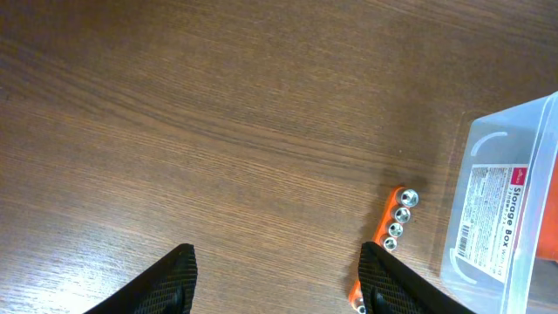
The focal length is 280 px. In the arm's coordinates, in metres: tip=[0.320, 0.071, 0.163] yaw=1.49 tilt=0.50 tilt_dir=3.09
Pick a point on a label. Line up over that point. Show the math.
Label: at (497, 180)
Where the gripper would land: (280, 200)
Gap right in the picture ≈ 0.184 m
Gap up in the picture ≈ 0.023 m
Picture right, in the arm's axes = (cos(yaw), sin(yaw)) = (cos(1.49), sin(1.49)) = (0.081, 0.997)
Picture up, in the arm's axes = (-sin(yaw), cos(yaw)) = (-0.997, 0.081)
Move = gap right * picture right + gap up * picture up = 0.184 * (0.081, 0.997) + 0.023 * (-0.997, 0.081) = (-0.008, 0.185) m
Target = tip + move = (0.320, 0.071) + (-0.008, 0.185) = (0.312, 0.256) m
Length of the move = sqrt((-0.008)^2 + 0.185^2) = 0.185 m
Lined up before moving (within 0.02 m)? 0.185 >= 0.02, so no
